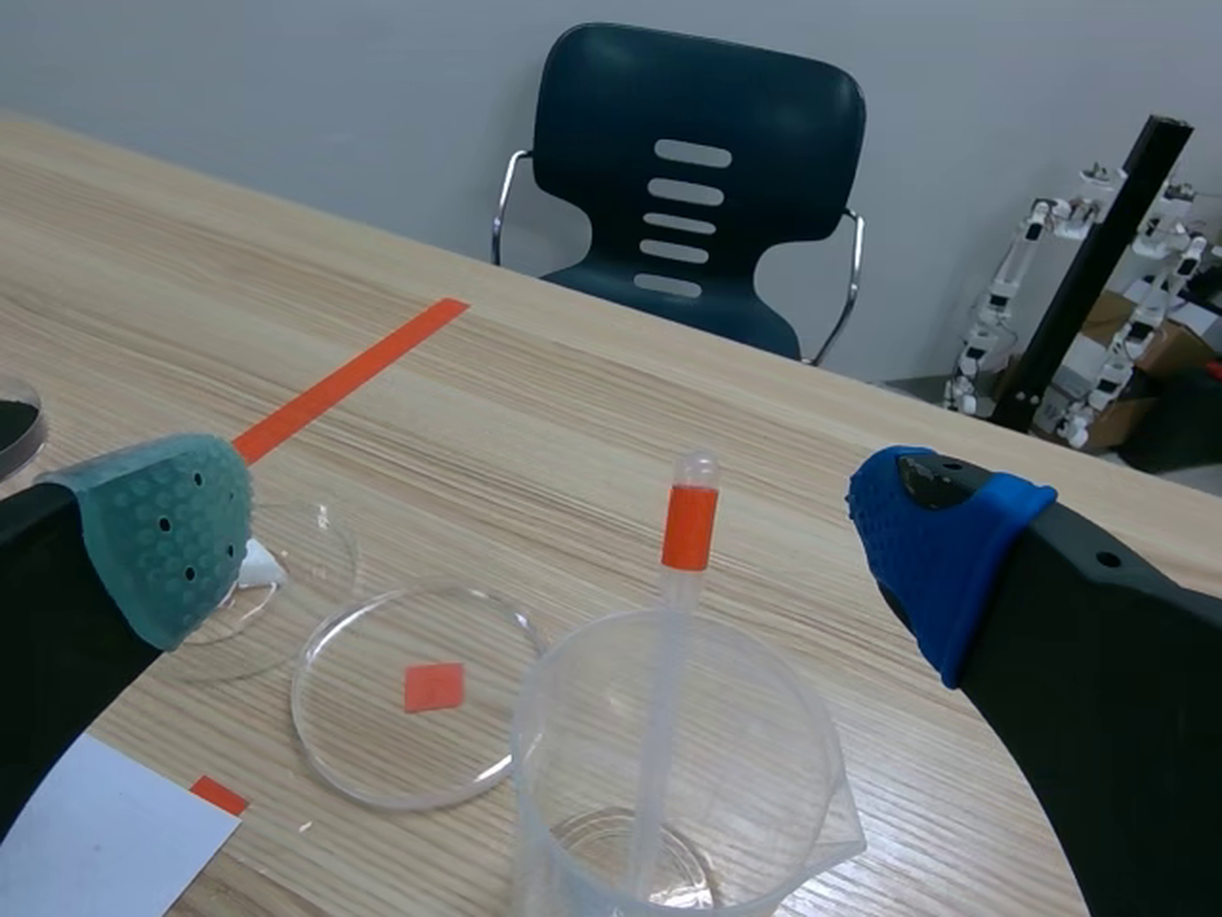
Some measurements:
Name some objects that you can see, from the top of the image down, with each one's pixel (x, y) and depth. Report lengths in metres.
dark blue chair: [688, 159], 1.089 m
orange tape strip: [306, 407], 0.391 m
clear petri dish: [23, 430], 0.341 m
white paper: [258, 568], 0.291 m
clear petri dish: [256, 629], 0.281 m
orange tape strip: [438, 686], 0.274 m
clear petri dish: [403, 700], 0.268 m
orange tape strip: [207, 788], 0.235 m
clear plastic beaker: [758, 803], 0.217 m
white paper: [104, 833], 0.220 m

